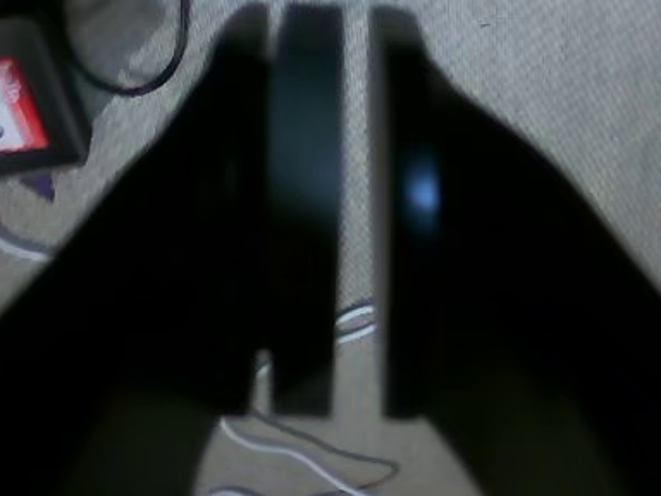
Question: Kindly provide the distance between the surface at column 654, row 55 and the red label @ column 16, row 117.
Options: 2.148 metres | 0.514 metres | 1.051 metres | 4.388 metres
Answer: 0.514 metres

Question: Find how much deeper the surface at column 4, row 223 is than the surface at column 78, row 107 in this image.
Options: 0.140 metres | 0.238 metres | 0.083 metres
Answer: 0.140 metres

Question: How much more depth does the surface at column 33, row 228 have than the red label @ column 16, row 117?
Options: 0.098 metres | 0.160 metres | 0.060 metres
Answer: 0.160 metres

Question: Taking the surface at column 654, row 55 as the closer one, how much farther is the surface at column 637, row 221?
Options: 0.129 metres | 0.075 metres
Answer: 0.129 metres

